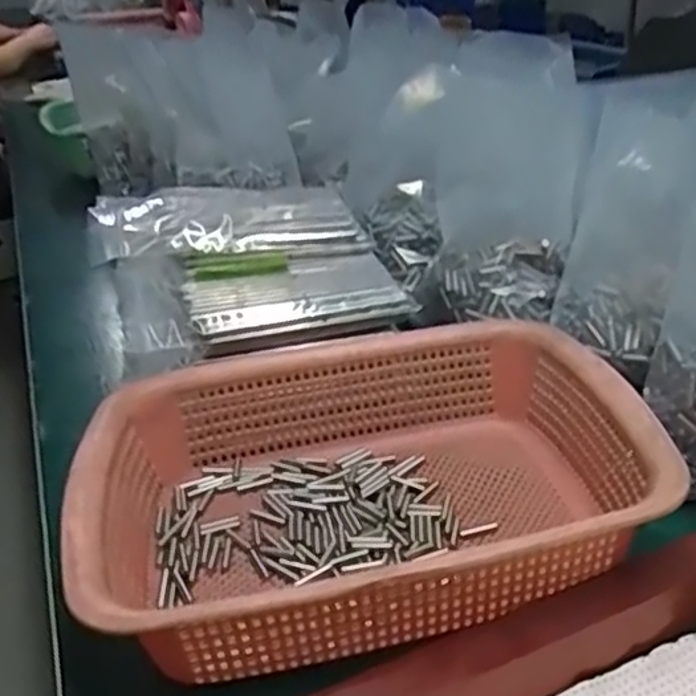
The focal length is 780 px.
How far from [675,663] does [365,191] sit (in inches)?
20.34

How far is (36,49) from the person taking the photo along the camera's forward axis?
6.566 feet

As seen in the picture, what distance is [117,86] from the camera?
100.3 centimetres

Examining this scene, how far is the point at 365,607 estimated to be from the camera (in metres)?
0.342

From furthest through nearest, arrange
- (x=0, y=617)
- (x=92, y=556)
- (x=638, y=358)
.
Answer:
(x=0, y=617)
(x=638, y=358)
(x=92, y=556)

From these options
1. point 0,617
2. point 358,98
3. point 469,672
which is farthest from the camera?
point 0,617

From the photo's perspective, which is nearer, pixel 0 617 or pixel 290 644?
pixel 290 644

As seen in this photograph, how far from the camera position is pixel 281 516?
1.536 feet

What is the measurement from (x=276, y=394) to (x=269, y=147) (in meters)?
0.449

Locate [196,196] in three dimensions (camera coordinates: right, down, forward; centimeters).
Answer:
(-11.6, -11.6, 62.6)

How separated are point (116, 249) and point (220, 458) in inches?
6.41

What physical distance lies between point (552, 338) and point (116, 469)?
274 millimetres

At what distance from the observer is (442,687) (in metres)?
0.316

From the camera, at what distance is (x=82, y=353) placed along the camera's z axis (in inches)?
28.09

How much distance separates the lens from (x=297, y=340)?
52.7 centimetres

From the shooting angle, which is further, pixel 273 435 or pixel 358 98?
pixel 358 98

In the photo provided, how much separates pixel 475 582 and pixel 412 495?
0.134 m

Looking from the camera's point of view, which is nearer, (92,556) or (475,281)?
(92,556)

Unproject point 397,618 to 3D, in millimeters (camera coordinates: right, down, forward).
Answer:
(23, 126, 352)

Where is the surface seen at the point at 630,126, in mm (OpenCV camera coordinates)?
(191, -150, 521)

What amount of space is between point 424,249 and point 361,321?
20.6 cm

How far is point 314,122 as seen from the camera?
33.25 inches

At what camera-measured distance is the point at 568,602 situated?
13.78 inches
